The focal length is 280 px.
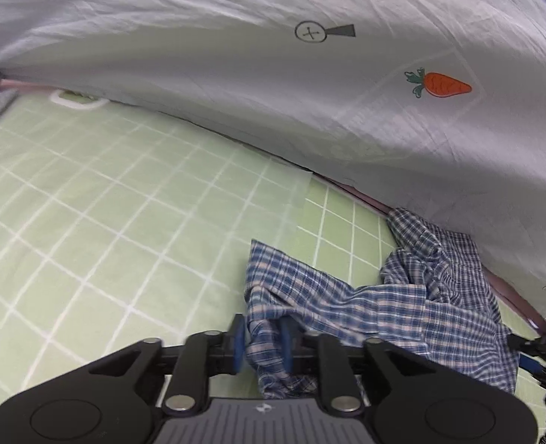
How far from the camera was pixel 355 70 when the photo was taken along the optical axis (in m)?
0.230

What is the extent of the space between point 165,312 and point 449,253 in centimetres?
33.7

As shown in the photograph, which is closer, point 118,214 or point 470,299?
point 118,214

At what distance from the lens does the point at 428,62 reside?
0.205m

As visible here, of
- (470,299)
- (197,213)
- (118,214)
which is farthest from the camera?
(470,299)

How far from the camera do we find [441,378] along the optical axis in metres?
0.059

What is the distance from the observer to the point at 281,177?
29.9 cm

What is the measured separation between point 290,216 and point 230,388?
6.50 inches

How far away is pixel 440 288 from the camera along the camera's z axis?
9.36 inches

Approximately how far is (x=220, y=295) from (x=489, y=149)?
0.304 meters

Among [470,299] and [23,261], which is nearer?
[23,261]

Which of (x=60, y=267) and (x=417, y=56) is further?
(x=417, y=56)

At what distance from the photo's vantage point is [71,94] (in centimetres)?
27.4

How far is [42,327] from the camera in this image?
0.119m

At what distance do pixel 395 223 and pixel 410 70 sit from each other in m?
0.177

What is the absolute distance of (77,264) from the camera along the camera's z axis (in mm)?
155

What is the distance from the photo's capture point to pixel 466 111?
0.225 meters

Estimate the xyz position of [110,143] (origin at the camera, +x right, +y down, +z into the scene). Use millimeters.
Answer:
(-161, -84, 242)

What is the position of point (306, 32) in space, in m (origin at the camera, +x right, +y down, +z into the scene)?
(0.032, -0.172, 0.209)

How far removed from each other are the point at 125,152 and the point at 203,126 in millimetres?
98

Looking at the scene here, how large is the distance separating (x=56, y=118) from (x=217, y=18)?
0.209m

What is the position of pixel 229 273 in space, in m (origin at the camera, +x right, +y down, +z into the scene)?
(-0.032, 0.037, 0.200)

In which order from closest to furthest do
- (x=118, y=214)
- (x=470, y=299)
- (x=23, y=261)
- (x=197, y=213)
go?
1. (x=23, y=261)
2. (x=118, y=214)
3. (x=197, y=213)
4. (x=470, y=299)
